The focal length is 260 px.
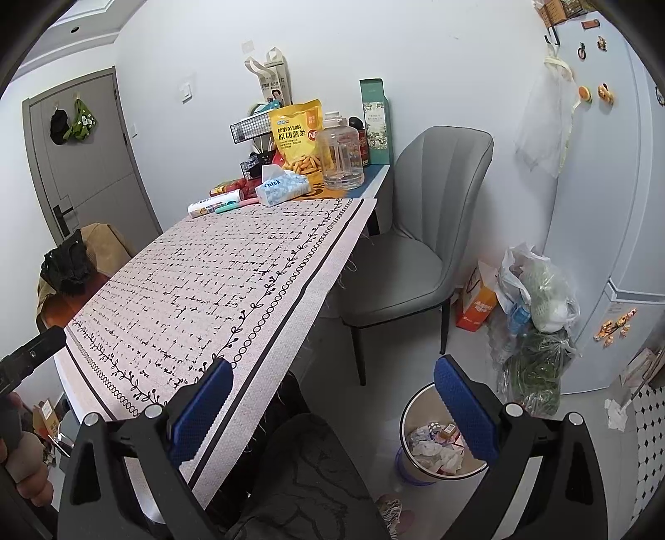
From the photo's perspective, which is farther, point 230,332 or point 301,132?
point 301,132

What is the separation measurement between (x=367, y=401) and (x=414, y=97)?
126.5 cm

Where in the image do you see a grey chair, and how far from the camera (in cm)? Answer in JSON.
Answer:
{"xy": [420, 232], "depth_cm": 101.9}

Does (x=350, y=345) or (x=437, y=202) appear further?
(x=350, y=345)

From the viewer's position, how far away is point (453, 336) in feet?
3.773

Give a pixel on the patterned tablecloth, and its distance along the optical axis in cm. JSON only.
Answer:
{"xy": [216, 283], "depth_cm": 43.2}

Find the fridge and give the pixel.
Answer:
(614, 175)

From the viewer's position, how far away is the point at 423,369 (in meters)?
1.052

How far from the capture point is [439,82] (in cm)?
69.5

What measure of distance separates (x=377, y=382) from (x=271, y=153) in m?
1.081

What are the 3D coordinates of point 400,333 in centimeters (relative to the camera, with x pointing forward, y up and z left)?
(120.7, -24.0, -32.8)

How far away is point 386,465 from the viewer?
2.513 feet

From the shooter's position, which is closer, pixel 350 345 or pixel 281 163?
pixel 281 163

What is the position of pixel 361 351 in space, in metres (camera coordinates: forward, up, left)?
(0.917, -0.247, -0.106)

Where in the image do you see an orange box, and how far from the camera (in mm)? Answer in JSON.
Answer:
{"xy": [477, 303], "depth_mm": 1038}

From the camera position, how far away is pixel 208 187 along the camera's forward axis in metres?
1.458

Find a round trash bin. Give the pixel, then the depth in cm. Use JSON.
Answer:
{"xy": [432, 447], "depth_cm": 59.2}

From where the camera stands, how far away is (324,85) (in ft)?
2.854

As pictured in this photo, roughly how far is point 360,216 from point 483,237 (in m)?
0.839

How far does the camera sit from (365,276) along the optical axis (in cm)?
89.4

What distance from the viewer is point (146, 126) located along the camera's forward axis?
1.252m

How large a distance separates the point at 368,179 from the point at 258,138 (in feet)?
1.953
